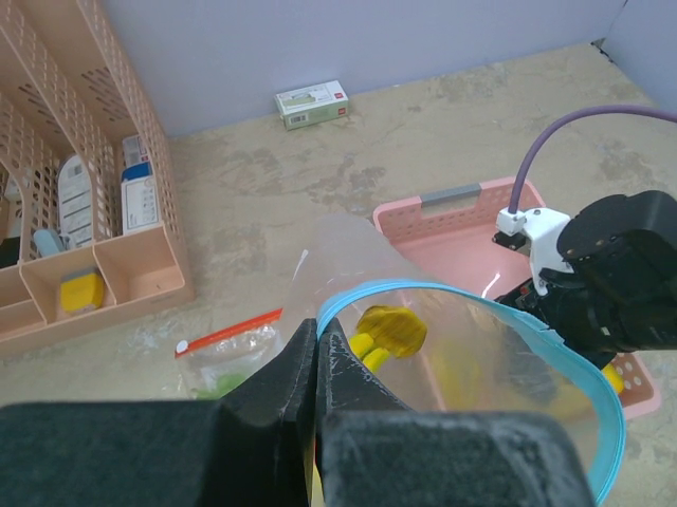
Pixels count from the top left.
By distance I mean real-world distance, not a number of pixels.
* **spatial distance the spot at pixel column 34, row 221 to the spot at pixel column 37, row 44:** 215 millimetres.
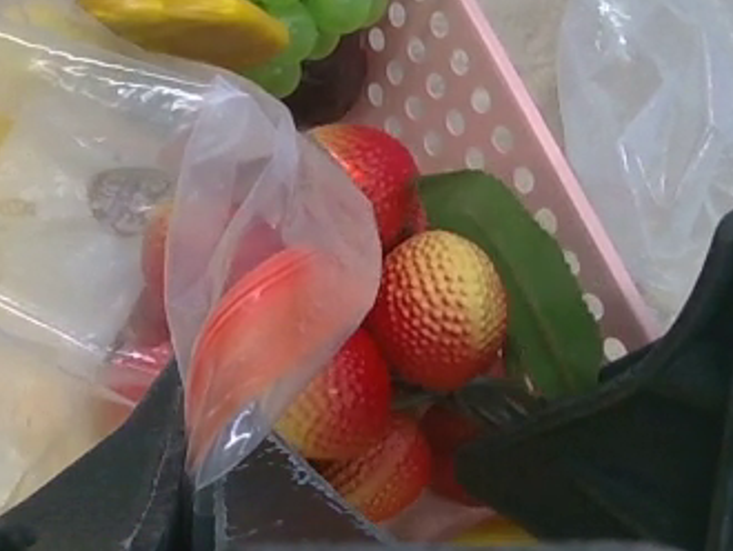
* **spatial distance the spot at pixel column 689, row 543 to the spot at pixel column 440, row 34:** 172 millimetres.
